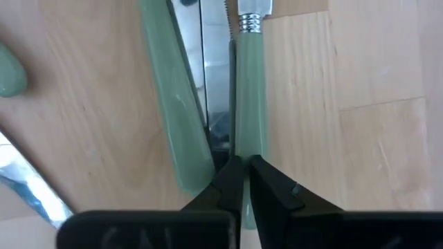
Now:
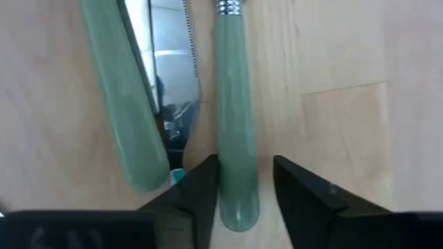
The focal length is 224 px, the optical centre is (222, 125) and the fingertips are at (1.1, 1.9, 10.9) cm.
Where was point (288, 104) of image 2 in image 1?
[325, 119]
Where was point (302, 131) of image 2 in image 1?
[338, 145]
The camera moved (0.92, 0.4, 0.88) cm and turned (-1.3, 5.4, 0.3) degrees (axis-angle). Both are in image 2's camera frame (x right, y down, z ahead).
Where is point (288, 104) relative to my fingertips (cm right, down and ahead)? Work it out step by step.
Same point in image 1: (325, 119)
Lens distortion: small, but the shift is too small to rely on once the turn is undone
Depth by eye: about 10.2 cm
Right of the camera = (x - centre x) * depth / focal length = (288 - 222) * 10.2 / 224 = 3.0 cm
Down from the camera = (y - centre y) * depth / focal length = (104 - 125) * 10.2 / 224 = -1.0 cm
Offset = (right, down, depth) - fingertips = (3.0, -1.0, 10.2) - (1.1, 1.9, 10.9) = (1.9, -2.9, -0.7) cm
Between the fingers? no
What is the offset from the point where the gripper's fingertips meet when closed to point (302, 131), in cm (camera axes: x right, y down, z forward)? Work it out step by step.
Same point in image 1: (338, 145)
Lens distortion: small, but the shift is too small to rely on once the turn is undone
Depth by eye: about 10.5 cm
Right of the camera = (x - centre x) * depth / focal length = (302 - 222) * 10.5 / 224 = 3.8 cm
Down from the camera = (y - centre y) * depth / focal length = (131 - 125) * 10.5 / 224 = 0.3 cm
Offset = (right, down, depth) - fingertips = (3.8, 0.3, 10.5) - (1.1, 1.9, 10.9) = (2.7, -1.6, -0.4) cm
Between the fingers? maybe
